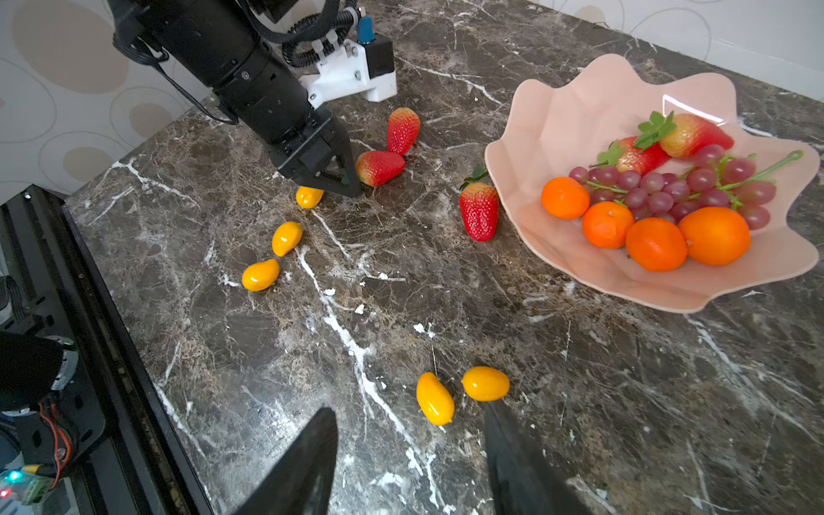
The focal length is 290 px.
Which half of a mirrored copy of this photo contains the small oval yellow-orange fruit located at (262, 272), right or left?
Right.

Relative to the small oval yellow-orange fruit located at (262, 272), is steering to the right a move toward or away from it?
Away from.

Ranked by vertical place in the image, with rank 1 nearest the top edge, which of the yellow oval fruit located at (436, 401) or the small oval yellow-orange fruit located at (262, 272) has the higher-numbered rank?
The yellow oval fruit.

